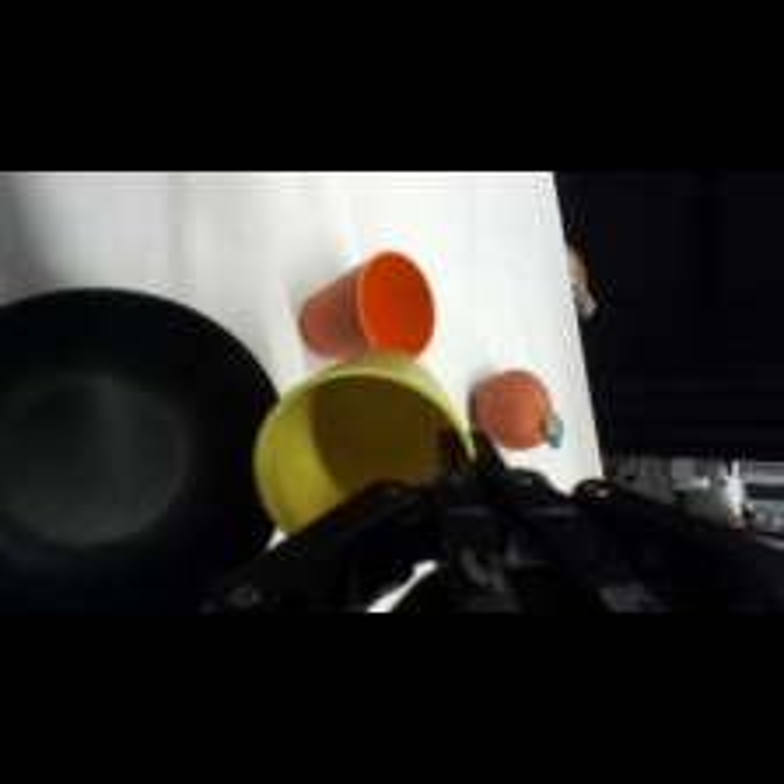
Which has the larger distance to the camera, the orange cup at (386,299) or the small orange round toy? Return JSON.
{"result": "small orange round toy"}
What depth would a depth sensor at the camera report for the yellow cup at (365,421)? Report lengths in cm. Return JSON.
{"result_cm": 20.6}
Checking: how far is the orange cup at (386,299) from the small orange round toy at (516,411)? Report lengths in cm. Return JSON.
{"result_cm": 19.7}
